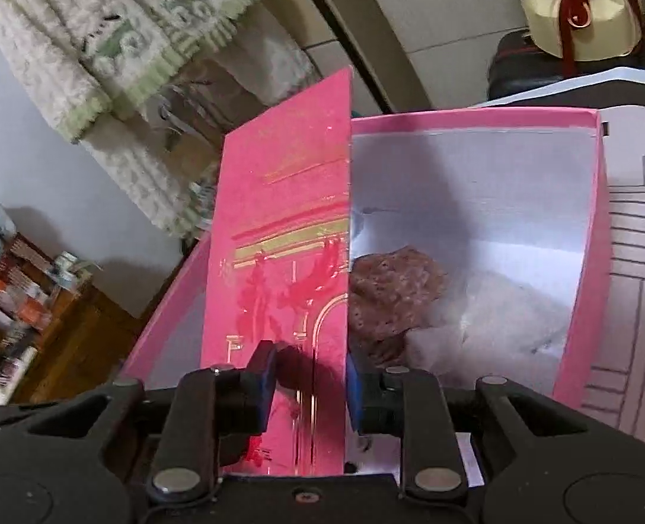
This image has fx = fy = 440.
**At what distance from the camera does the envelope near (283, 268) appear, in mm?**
157

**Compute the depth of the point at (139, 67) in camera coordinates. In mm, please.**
759

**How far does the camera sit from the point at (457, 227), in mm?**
285

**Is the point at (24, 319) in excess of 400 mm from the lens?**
Yes.

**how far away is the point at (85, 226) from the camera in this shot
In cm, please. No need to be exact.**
134

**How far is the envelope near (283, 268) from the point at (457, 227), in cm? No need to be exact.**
17

